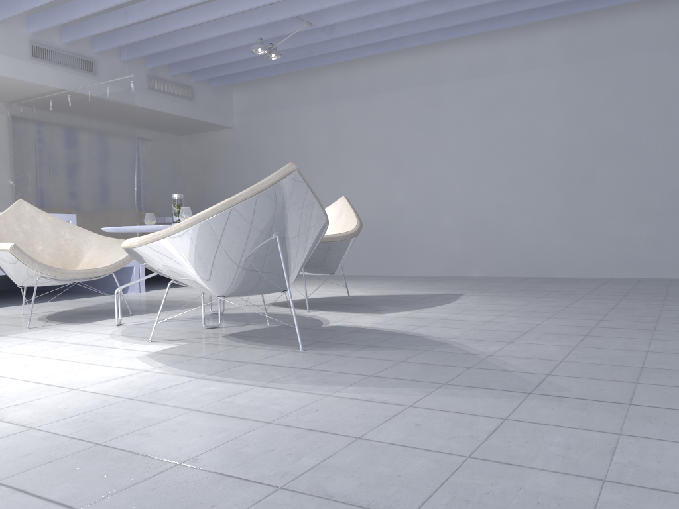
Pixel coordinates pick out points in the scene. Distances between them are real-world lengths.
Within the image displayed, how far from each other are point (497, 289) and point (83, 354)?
11.0 ft

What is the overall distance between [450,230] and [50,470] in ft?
18.7

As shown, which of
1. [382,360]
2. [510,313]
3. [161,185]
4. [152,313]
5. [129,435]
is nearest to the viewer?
[129,435]

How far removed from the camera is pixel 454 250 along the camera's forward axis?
21.3ft

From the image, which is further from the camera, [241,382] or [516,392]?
[241,382]

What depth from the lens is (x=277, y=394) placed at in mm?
1703

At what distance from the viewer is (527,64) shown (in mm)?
6028

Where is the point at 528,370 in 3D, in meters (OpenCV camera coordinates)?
(0.62, 0.38, 1.91)

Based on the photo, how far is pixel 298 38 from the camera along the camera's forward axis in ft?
19.9

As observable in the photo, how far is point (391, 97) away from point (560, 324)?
4529mm

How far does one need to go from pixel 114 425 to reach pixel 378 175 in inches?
226

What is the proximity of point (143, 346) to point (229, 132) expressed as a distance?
5958 millimetres

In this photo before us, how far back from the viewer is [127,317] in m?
3.60

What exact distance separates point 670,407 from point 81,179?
18.2 ft

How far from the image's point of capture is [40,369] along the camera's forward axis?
2.13 meters

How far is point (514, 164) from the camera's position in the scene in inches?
241

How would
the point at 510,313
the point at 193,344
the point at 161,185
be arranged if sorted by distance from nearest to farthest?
the point at 193,344, the point at 510,313, the point at 161,185

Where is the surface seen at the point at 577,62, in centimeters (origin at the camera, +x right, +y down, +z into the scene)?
(234, -189, 579)

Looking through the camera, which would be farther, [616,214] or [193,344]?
[616,214]

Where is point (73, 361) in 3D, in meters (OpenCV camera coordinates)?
(-1.02, 0.41, 2.26)

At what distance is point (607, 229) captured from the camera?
18.7 ft

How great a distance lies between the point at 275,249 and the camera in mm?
2497

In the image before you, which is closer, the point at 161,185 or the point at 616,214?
the point at 616,214
